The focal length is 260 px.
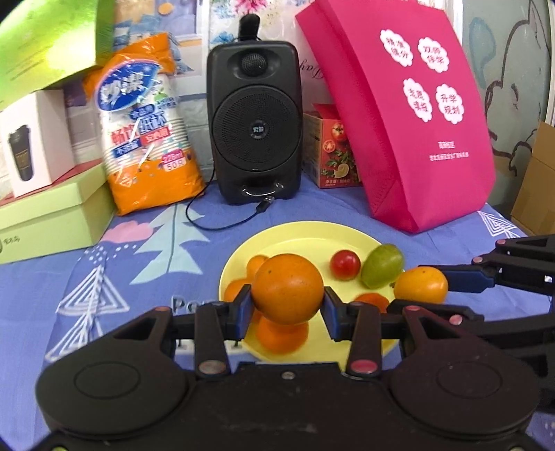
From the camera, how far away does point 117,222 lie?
0.33 m

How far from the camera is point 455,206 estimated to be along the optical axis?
343 millimetres

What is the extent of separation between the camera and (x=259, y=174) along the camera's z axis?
0.35 m

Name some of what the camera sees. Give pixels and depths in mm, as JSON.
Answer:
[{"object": "pink bag", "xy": [409, 115], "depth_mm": 303}, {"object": "tomato-print box", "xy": [331, 149], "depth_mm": 378}, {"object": "yellow plate", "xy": [298, 236], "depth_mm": 308}, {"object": "red tomato", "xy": [345, 264], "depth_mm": 250}, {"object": "black speaker", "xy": [255, 121], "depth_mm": 314}, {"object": "green fruit", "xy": [382, 265], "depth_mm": 237}]

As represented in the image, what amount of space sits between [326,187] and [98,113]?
0.38m

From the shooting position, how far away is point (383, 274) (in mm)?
238

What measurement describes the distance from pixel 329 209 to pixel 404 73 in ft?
0.80

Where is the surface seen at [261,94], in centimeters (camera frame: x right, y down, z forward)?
(-3.3, -17.1, 29.7)

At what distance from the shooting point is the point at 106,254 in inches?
10.83

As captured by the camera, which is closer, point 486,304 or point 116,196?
point 486,304

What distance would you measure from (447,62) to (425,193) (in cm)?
27.8

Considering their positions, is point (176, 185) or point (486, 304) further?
point (176, 185)

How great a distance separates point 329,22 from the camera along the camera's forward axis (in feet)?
0.93

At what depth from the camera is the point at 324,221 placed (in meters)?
0.34

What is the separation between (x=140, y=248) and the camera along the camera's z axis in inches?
11.50

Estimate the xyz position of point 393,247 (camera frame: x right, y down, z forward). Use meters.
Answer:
(0.105, 0.019, 0.241)

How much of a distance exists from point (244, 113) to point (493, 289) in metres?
0.39

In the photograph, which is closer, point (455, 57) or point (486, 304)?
point (486, 304)
